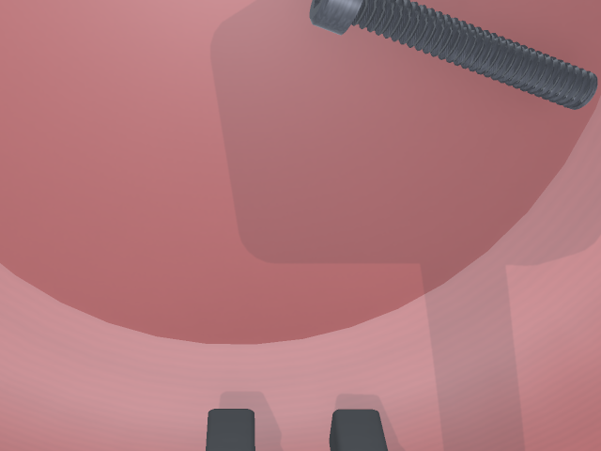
Question: How far do I shift left or right to line up with the point at (499,231) (millimetres)? A rough figure will do. Positive means right.
Answer: 37

Question: I need the approach-axis distance from the fingertips to the bolt. Give it in millimetres. A rough figure will do.
Answer: 7

Question: Please check if the fingers are aligned to the bolt within 40 mm. (Y/N)
Answer: N

Question: Relative to where the hand is now, is the plate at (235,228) left or right?
Answer: left

Question: What lateral offset separates the point at (299,305) from the gripper's fingertips (millimetres)? A rough figure will do. Positive means right.
Answer: 1

Question: quick check: the point at (0,59) left or right of the tool tip
Answer: left

